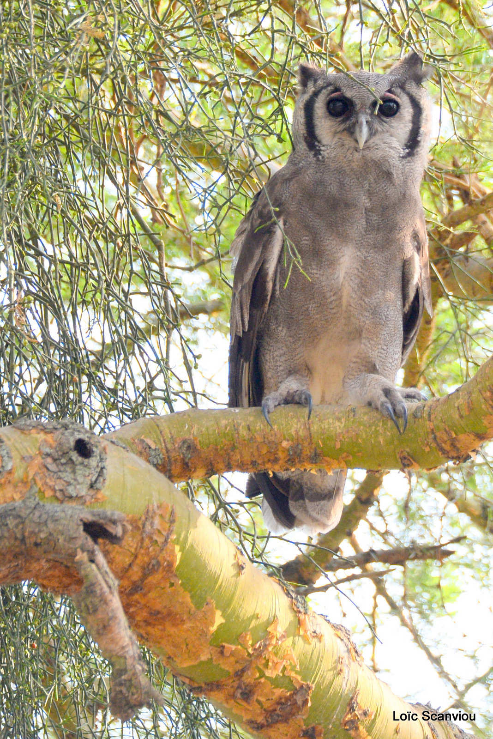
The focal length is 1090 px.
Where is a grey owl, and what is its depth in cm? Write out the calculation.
Pixel: (336, 273)
Edge pixels: (284, 528), (369, 74)
Span in pixels = sqrt((369 - 284)^2 + (528 - 74)^2) = 462 px
True span ≈ 60.0 cm
Distance = focal length * true span / span in pixels = 1090 * 60.0 / 462 = 141.6 cm
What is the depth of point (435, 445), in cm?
108.2
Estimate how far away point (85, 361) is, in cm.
110.5
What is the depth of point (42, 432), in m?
0.920
